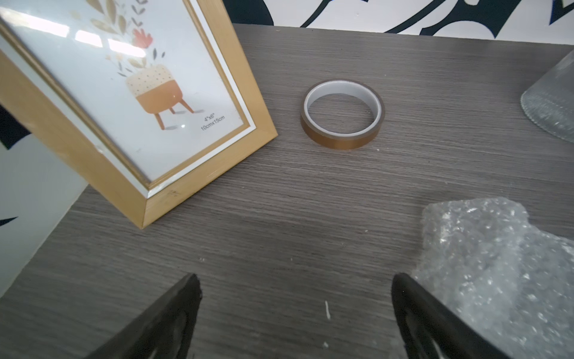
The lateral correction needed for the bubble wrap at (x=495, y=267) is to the right.
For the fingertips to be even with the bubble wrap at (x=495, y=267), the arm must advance 1.7 cm.
